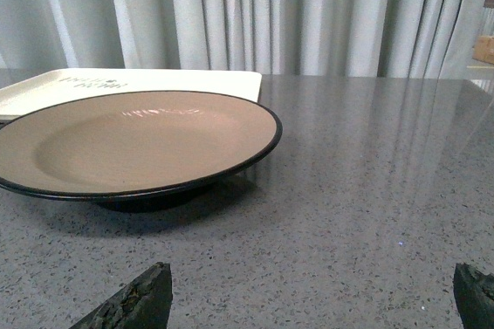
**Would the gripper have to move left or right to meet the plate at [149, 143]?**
left

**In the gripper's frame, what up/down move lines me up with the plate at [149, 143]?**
down: 1.8 in

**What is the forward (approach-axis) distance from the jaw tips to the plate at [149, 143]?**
8.6 in

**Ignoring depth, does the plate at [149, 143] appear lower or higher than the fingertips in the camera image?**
higher

